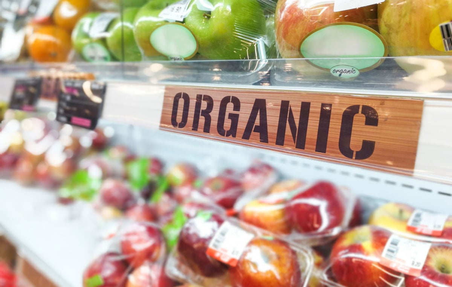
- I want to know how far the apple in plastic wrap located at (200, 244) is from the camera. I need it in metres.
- About 0.503 m from the camera.
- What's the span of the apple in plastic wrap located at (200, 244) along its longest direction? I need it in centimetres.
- 8.1 cm end to end.
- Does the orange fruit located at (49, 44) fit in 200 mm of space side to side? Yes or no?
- yes
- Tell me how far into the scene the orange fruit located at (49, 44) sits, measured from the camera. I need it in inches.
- The orange fruit located at (49, 44) sits about 25.5 in away.
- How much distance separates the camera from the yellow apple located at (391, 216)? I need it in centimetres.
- 51.5 cm or so.
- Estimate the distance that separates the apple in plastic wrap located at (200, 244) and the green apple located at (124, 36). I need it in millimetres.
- ~280 mm
